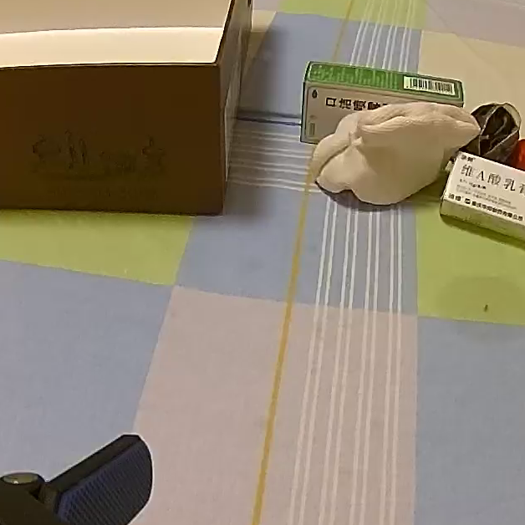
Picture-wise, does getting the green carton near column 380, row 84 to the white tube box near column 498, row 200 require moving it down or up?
down

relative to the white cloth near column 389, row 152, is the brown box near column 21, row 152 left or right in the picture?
left

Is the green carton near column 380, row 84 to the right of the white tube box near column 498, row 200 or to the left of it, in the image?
left

